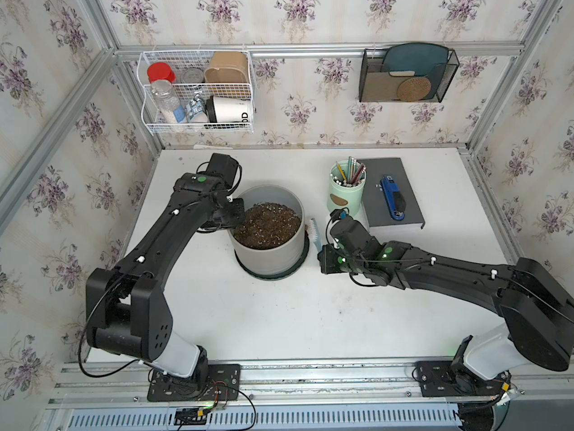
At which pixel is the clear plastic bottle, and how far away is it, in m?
(165, 98), 0.872 m
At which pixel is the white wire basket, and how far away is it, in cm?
(181, 94), 95.8 cm
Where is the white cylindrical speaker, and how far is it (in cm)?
(218, 110), 94.2 cm
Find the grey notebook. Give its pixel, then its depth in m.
(390, 200), 1.010 m
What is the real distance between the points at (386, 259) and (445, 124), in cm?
78.2
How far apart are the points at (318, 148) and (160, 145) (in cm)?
59.3
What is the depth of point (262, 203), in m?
0.95
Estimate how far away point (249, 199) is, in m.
0.89
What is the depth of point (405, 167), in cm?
115.4
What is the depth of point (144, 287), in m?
0.42
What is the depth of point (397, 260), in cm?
60.7
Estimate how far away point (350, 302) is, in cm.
87.0
